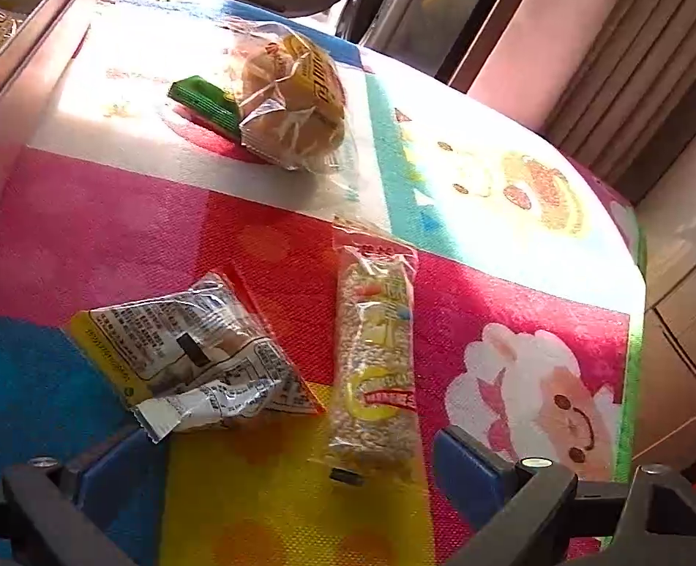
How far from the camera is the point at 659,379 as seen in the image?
564 mm

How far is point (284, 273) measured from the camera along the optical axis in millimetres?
246

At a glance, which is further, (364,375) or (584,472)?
(584,472)

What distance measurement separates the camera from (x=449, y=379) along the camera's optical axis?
248 millimetres

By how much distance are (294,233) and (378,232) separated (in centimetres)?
4.7

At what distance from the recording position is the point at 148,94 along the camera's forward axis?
0.294 metres

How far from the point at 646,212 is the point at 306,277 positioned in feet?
2.013

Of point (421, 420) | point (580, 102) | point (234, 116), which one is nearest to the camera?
point (421, 420)

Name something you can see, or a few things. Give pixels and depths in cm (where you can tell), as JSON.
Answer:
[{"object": "crumpled silver-and-yellow snack packet", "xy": [202, 359], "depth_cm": 17.3}, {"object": "green packet", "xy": [206, 102], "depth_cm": 29.5}, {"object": "long clear-wrapped cereal bar", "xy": [374, 366]}, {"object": "bagged bread roll", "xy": [293, 102], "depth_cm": 26.1}]

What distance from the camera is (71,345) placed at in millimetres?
178

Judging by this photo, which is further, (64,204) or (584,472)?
(584,472)

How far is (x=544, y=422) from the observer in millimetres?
258

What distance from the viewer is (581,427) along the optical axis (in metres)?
0.269

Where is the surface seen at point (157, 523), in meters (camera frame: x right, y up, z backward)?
(-0.059, -0.076, -0.153)

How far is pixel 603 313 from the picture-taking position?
13.68 inches

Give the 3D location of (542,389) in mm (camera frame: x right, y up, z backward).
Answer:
(104, -55, -273)

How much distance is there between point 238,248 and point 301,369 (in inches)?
2.56

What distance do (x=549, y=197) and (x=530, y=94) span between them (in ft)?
0.772
